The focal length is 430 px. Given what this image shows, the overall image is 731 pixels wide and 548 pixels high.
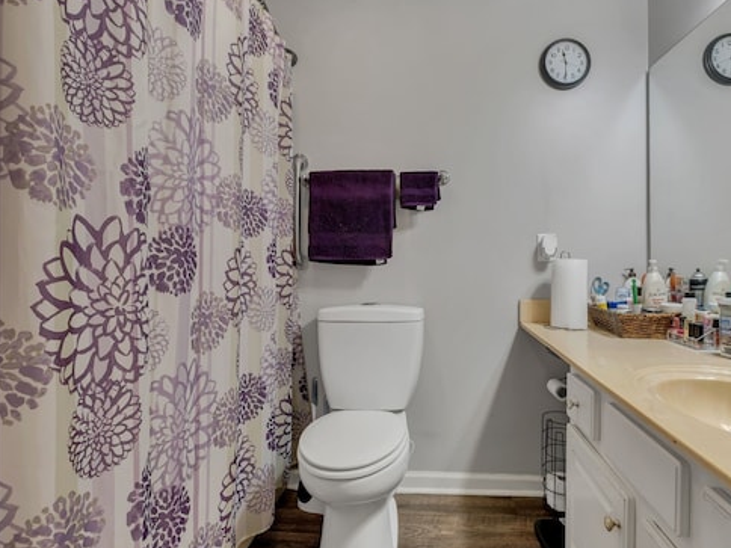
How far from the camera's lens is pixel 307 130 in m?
1.95

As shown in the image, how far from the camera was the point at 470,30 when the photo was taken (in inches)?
72.8

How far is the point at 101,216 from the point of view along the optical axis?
71 cm

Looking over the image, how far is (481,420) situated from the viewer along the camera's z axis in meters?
1.93

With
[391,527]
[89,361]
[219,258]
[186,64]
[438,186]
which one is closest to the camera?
[89,361]

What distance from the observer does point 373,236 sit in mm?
1856

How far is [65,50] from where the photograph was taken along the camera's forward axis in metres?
0.65

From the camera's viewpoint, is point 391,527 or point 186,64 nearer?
point 186,64

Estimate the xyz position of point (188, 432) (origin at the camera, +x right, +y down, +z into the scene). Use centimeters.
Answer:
(-42, 37, 104)

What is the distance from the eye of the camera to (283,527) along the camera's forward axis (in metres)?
1.73

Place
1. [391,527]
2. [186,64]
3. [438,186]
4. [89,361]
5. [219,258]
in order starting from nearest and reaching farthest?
1. [89,361]
2. [186,64]
3. [219,258]
4. [391,527]
5. [438,186]

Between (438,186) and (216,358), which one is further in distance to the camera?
(438,186)

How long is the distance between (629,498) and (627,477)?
1.8 inches

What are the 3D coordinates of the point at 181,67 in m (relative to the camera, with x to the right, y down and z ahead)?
(-0.41, -0.47, 0.96)

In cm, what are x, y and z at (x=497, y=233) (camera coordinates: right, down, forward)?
(59, -18, 188)

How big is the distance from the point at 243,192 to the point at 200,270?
0.35 m

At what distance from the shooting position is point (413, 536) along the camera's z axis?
164 centimetres

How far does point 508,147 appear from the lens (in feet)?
6.11

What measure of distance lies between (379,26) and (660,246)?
5.07 ft

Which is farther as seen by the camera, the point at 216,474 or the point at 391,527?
the point at 391,527

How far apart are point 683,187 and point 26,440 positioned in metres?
2.01

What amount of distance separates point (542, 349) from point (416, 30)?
1537 millimetres

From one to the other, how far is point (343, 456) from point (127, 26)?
3.90 feet
